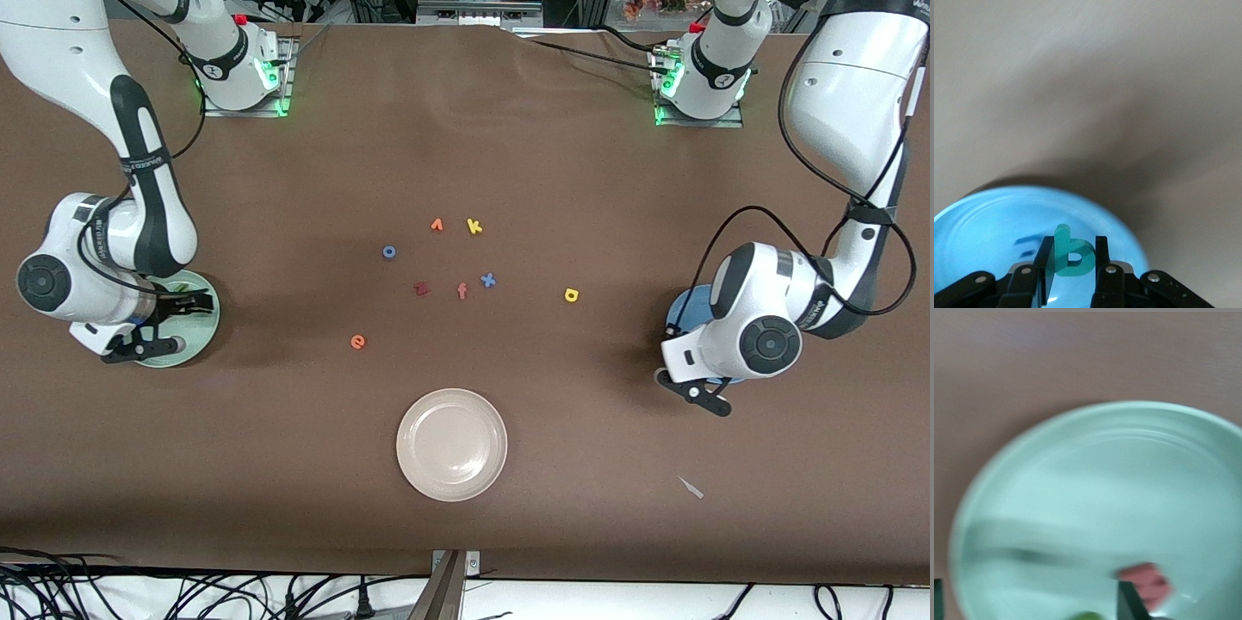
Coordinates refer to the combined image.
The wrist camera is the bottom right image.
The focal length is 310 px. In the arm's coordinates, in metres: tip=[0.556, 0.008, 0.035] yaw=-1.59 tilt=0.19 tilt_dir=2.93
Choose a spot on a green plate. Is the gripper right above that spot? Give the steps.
Green plate: pixel (1130, 469)
Where the gripper would land: (1037, 556)
Gap right in the image: about 0.055 m
Gap up in the image: about 0.058 m
Image right, in the arm's axes = (cos(yaw), sin(yaw)) = (cos(-1.59), sin(-1.59)) = (-0.019, -1.000)
Image up, in the arm's axes = (-sin(yaw), cos(yaw)) = (1.000, -0.019)
Move = gap right * image right + gap up * image up = 0.055 * (-0.019, -1.000) + 0.058 * (1.000, -0.019) = (0.057, -0.056) m
Target = tip + move = (0.556, 0.008) + (0.057, -0.056) = (0.613, -0.048) m
Distance to move = sqrt(0.057^2 + (-0.056)^2) = 0.080 m
Lined up (within 0.02 m)? 0.080 >= 0.02, so no
